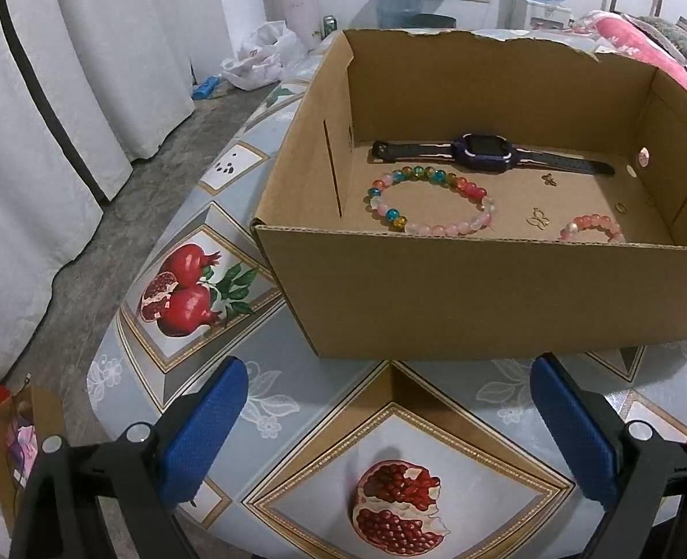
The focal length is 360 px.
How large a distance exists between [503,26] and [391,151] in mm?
2018

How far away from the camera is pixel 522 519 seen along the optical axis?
137 millimetres

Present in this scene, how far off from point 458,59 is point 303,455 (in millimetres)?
301

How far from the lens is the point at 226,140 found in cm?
121.7

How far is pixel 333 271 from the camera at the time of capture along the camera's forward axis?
128mm

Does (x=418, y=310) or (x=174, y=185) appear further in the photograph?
(x=174, y=185)

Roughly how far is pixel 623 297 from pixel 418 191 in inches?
7.02

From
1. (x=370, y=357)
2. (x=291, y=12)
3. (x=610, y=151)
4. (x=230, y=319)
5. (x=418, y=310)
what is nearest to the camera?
(x=418, y=310)

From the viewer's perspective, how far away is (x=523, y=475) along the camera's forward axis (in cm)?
14.9

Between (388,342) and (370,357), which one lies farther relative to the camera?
(370,357)

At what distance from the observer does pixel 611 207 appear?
0.768ft

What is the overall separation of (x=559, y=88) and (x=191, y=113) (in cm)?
158.2

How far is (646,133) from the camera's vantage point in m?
0.220

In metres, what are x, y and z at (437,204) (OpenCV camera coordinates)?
(0.070, -0.056, 0.257)

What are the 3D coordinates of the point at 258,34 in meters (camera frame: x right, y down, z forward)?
(-0.476, -1.227, 1.460)

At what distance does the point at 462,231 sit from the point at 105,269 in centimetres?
108.5

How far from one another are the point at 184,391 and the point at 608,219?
1.111 ft

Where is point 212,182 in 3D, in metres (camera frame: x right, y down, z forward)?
(-0.128, -0.091, 0.318)

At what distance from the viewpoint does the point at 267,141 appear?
0.339m

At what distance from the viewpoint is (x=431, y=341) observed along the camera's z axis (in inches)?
6.66

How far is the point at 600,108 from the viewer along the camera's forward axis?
235 mm

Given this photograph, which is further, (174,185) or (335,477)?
(174,185)

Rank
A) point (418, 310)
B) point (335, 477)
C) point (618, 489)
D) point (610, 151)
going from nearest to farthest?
1. point (618, 489)
2. point (418, 310)
3. point (335, 477)
4. point (610, 151)
